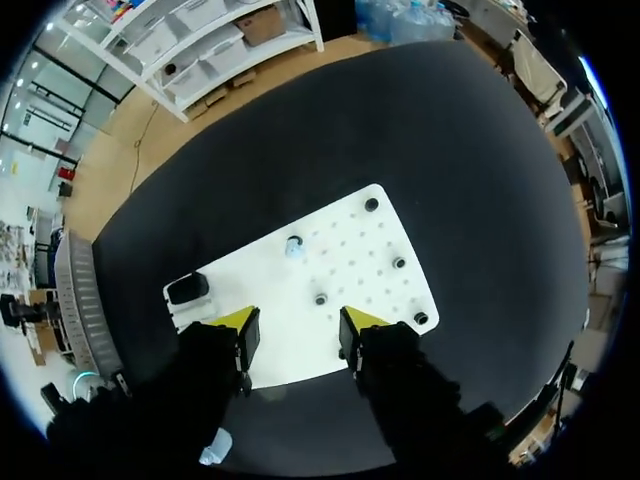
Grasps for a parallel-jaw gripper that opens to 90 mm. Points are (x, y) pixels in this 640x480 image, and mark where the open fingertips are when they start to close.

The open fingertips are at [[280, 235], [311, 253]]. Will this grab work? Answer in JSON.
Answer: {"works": true}

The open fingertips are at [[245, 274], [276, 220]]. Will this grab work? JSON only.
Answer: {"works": false, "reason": "misses"}

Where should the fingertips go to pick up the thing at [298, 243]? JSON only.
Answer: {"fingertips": [[279, 239], [310, 253]]}

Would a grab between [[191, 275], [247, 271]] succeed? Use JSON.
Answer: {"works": false, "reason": "finger_hits_object"}

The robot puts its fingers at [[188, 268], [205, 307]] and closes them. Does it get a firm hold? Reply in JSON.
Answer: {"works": true}

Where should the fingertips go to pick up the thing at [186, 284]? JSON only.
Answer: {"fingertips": [[187, 269], [200, 308]]}

